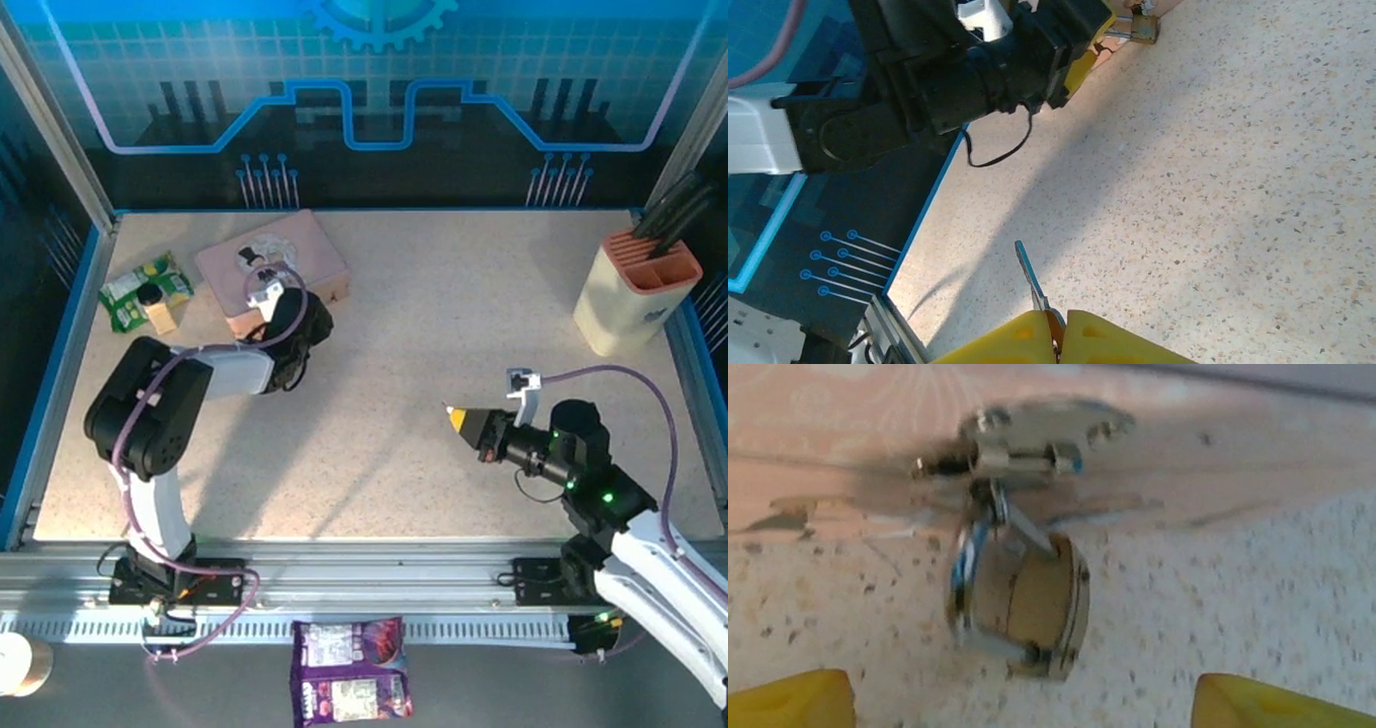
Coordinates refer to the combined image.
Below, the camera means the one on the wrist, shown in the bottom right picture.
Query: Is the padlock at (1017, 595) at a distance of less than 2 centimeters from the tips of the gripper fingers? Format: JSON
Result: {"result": false}
